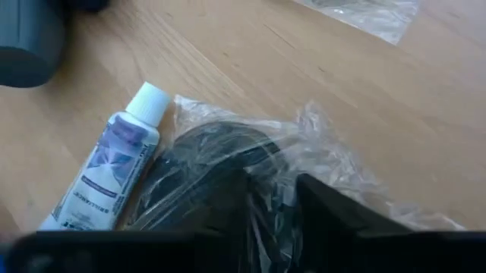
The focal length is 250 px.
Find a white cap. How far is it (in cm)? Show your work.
Pixel: (150, 101)
Edge pixels: (140, 120), (158, 88)
Size in the image = sqrt((158 - 140)**2 + (120 - 88)**2) = 37 px
Physical size ~ 1.7 cm
Distance from the camera = focal length * physical size / size in the image = 250 * 1.7 / 37 = 11.5 cm
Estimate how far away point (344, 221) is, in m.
0.061
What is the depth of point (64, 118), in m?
0.117
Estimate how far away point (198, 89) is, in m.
0.112
